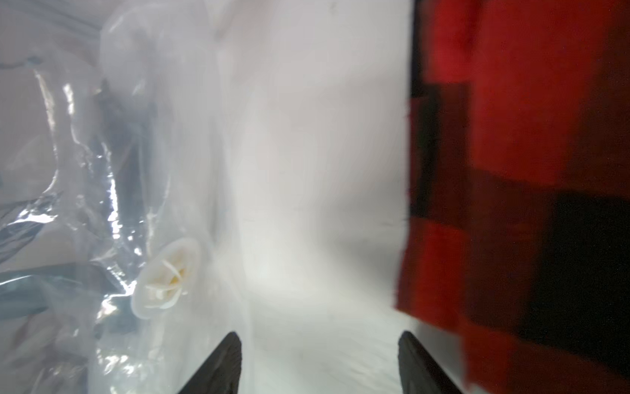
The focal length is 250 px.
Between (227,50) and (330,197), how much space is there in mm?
142

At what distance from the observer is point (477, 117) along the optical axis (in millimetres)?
77

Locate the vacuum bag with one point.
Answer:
(72, 153)

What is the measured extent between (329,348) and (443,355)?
0.055m

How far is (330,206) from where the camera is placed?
12.8 cm

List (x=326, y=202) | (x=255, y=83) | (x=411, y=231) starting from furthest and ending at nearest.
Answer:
(x=255, y=83) → (x=326, y=202) → (x=411, y=231)

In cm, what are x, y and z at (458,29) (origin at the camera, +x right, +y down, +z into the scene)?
(4.8, -5.2, 8.4)

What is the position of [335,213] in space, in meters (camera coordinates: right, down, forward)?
(0.010, 0.008, 0.126)

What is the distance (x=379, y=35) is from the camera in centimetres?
11.2

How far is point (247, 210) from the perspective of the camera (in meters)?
0.170

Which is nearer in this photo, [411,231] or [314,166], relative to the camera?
[411,231]

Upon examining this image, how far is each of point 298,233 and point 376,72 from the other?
84mm

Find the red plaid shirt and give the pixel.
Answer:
[538, 153]

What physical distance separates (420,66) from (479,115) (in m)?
0.033

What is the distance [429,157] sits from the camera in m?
0.095

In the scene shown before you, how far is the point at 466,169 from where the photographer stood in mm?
84

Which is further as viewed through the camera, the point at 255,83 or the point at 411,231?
the point at 255,83

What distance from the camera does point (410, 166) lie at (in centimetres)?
10.3

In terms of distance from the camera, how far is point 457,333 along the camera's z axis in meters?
0.087
